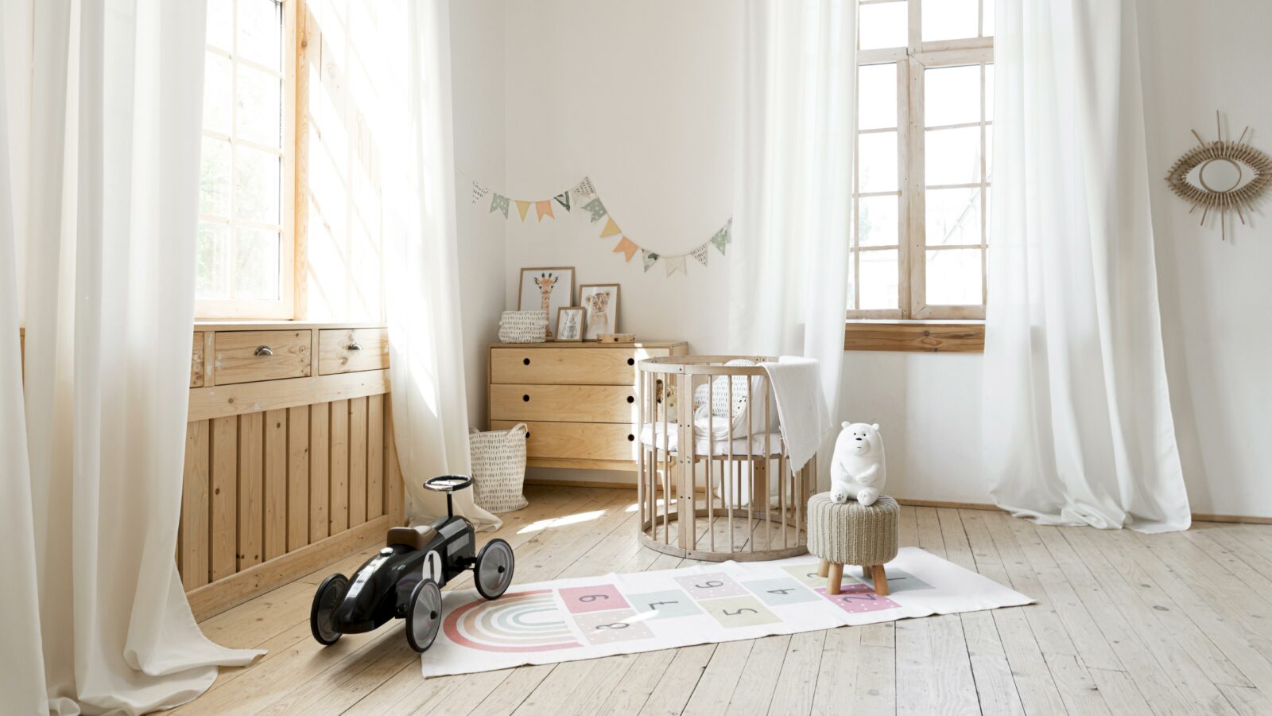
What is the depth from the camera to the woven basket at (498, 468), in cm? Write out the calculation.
Edges: (498, 429), (498, 514)
True span parallel to the image plane ≈ 35.6 cm
Apparent span = 514 - 429 = 85 px
Focal length ≈ 850 px
Distance from the camera = focal length * true span / apparent span = 850 * 35.6 / 85 = 356.0 cm
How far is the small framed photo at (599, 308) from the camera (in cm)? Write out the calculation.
Edges: (598, 284), (598, 339)
True span parallel to the image plane ≈ 25.9 cm
Apparent span = 339 - 284 = 55 px
Distance from the camera = focal length * true span / apparent span = 850 * 25.9 / 55 = 400.3 cm
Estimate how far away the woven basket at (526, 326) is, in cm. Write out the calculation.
Edges: (499, 326), (548, 326)
True span parallel to the image plane ≈ 22.5 cm
Apparent span = 548 - 499 = 49 px
Distance from the camera = focal length * true span / apparent span = 850 * 22.5 / 49 = 390.3 cm
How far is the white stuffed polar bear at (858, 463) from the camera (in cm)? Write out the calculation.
Edges: (862, 423), (862, 505)
True span parallel to the image plane ≈ 23.1 cm
Apparent span = 505 - 423 = 82 px
Distance from the camera = focal length * true span / apparent span = 850 * 23.1 / 82 = 239.5 cm
